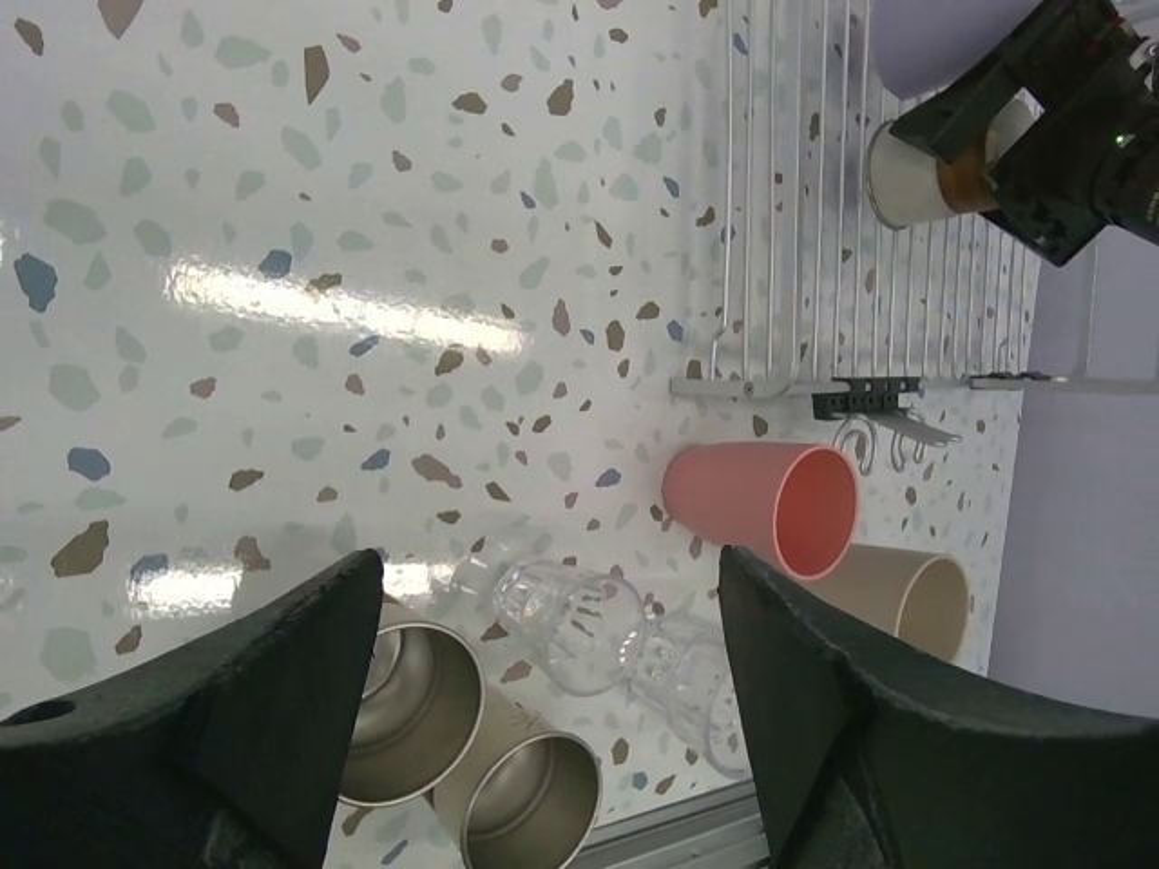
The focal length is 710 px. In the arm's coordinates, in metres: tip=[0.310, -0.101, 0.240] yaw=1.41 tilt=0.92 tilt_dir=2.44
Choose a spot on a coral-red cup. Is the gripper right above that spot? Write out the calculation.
Coral-red cup: at (770, 498)
Going straight down, the gripper lands at: (298, 455)
Gap right in the picture ≈ 0.217 m
Gap up in the picture ≈ -0.028 m
Picture right, in the arm's axes = (cos(yaw), sin(yaw)) = (cos(1.41), sin(1.41)) = (0.160, 0.987)
Picture up, in the arm's axes = (-sin(yaw), cos(yaw)) = (-0.987, 0.160)
Move = gap right × picture right + gap up × picture up = 0.217 × (0.160, 0.987) + (-0.028) × (-0.987, 0.160) = (0.062, 0.210) m
Goal = tip + move = (0.310, -0.101) + (0.062, 0.210) = (0.372, 0.109) m
Distance to move = √(0.062² + 0.210²) = 0.219 m
Lined up (within 0.02 m)? 0.219 ≥ 0.02, so no
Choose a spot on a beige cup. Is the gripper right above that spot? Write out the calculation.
Beige cup: at (517, 804)
Going straight down, the gripper lands at: (298, 455)
Gap right in the picture ≈ 0.098 m
Gap up in the picture ≈ -0.195 m
Picture right, in the arm's axes = (cos(yaw), sin(yaw)) = (cos(1.41), sin(1.41)) = (0.160, 0.987)
Picture up, in the arm's axes = (-sin(yaw), cos(yaw)) = (-0.987, 0.160)
Move = gap right × picture right + gap up × picture up = 0.098 × (0.160, 0.987) + (-0.195) × (-0.987, 0.160) = (0.208, 0.066) m
Goal = tip + move = (0.310, -0.101) + (0.208, 0.066) = (0.518, -0.035) m
Distance to move = √(0.208² + 0.066²) = 0.218 m
Lined up (within 0.02 m)? 0.218 ≥ 0.02, so no
